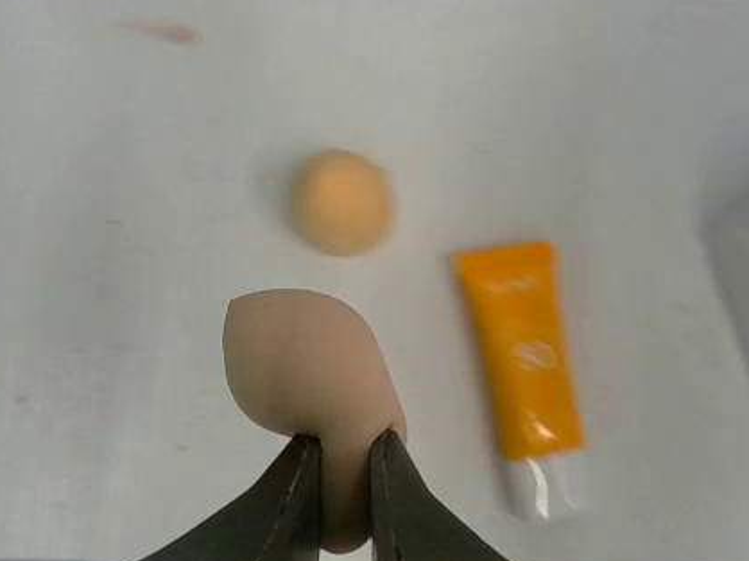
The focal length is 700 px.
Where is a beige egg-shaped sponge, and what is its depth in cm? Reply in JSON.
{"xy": [307, 357], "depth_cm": 13.7}
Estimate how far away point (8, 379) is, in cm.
28.1
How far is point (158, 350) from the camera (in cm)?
29.1
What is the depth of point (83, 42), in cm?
28.8
